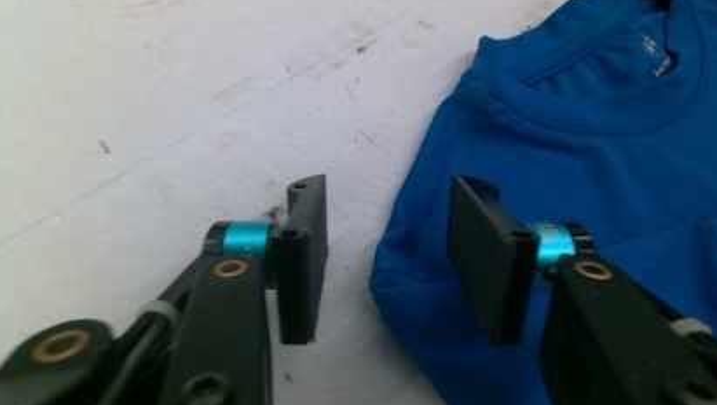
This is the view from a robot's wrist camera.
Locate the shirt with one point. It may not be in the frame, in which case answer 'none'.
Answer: (614, 151)
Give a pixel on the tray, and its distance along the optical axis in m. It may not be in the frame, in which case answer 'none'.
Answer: none
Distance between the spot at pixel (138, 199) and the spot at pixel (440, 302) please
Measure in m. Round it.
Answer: Approx. 0.09 meters
